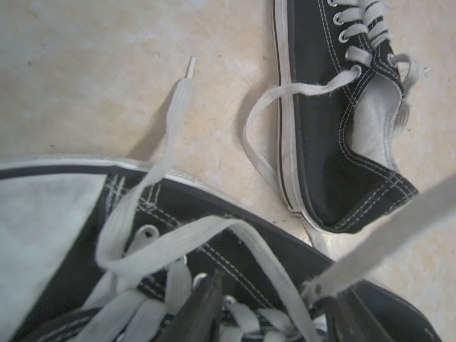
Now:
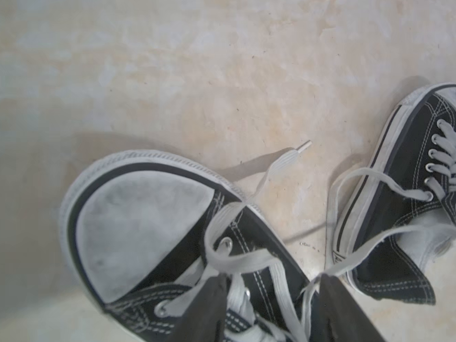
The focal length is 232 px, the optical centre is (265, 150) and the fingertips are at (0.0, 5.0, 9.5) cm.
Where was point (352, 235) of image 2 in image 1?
[294, 181]
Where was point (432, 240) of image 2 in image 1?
[385, 117]
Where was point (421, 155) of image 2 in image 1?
[326, 30]
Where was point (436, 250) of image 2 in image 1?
[395, 124]
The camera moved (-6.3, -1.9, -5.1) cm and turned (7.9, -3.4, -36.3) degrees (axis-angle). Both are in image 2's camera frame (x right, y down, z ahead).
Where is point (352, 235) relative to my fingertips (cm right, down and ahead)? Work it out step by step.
Same point in image 1: (294, 181)
Lens distortion: small
Corrected for the turn = (294, 181) rotated by (-7.9, 3.4, 36.3) degrees = (273, 229)
Shift in x = 273 − 352 = -79 px
Pixels from centre = 273 − 265 = 8 px
Depth = (focal length × move right − pixels from centre × move ahead) / shift = (232 × (-6.3) − 8 × (-5.1)) / (-79) = (-1461.6 − (-40.8)) / (-79) = -1420.8 / (-79) = 18.0 cm
Right of the camera ≈ 6.7 cm
Down from the camera ≈ 6.1 cm
Offset = (right, down, depth) − fingertips = (6.7, 6.1, 18.0) − (0.0, 5.0, 9.5) = (6.7, 1.1, 8.5) cm
Is that point where the fingertips would close? no
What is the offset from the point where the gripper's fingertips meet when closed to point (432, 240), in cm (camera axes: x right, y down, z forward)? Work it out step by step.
Same point in image 1: (385, 117)
Lens distortion: small
Corrected for the turn = (385, 117) rotated by (-7.9, 3.4, 36.3) degrees = (390, 232)
Shift in x = 390 − 432 = -42 px
Pixels from centre = 390 − 265 = 125 px
Depth = (focal length × move right − pixels from centre × move ahead) / shift = (232 × (-6.3) − 125 × (-5.1)) / (-42) = (-1461.6 − (-637.5)) / (-42) = -824.1 / (-42) = 19.6 cm
Right of the camera ≈ 14.1 cm
Down from the camera ≈ 7.1 cm
Offset = (right, down, depth) − fingertips = (14.1, 7.1, 19.6) − (0.0, 5.0, 9.5) = (14.1, 2.1, 10.1) cm
Is that point where the fingertips would close? no
